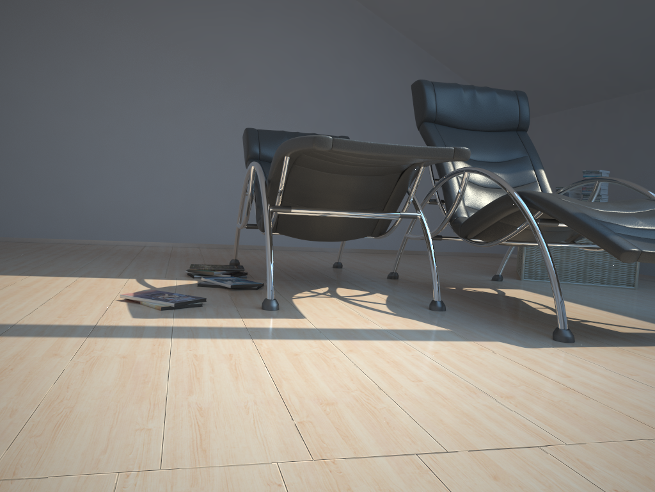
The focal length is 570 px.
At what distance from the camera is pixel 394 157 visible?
212 centimetres

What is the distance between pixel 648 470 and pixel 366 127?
200 inches

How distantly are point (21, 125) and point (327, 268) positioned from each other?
3.11 meters

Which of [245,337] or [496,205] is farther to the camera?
[496,205]

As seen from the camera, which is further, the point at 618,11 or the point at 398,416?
the point at 618,11

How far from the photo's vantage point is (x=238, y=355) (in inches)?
63.5

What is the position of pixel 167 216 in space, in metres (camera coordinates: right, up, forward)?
(-1.52, 0.28, 5.38)

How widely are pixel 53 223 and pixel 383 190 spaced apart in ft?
11.8

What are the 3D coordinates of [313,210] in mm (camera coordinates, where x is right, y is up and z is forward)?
(-67, 165, 2629)

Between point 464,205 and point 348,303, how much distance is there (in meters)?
0.91

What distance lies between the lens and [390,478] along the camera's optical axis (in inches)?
36.0

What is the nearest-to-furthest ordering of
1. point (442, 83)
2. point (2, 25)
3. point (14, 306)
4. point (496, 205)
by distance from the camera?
point (14, 306), point (496, 205), point (442, 83), point (2, 25)

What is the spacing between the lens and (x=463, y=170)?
278cm

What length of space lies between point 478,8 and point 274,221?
3.07 meters

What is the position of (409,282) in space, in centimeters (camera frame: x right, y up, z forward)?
(52, -23, 356)

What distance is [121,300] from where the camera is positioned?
2.41 m

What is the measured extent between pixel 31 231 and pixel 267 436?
481cm

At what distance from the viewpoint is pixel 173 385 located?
132 cm

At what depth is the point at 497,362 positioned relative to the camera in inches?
66.4

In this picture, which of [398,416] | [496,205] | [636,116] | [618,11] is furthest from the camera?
[636,116]

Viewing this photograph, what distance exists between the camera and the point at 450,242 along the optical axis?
20.1 ft

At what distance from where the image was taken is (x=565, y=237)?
9.72 ft
